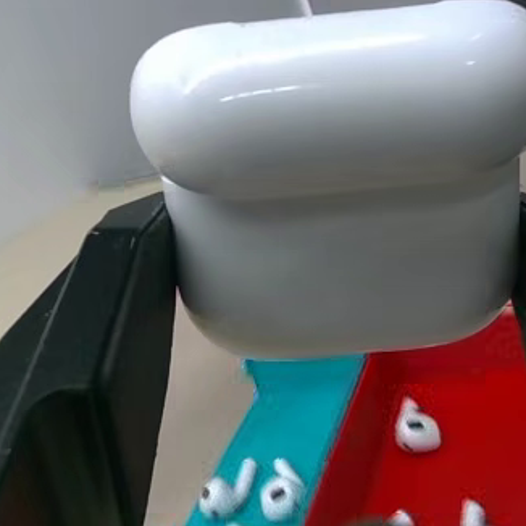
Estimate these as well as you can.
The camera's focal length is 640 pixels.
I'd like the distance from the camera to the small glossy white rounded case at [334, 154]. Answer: 74 mm.
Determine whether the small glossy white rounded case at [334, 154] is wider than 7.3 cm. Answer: No.
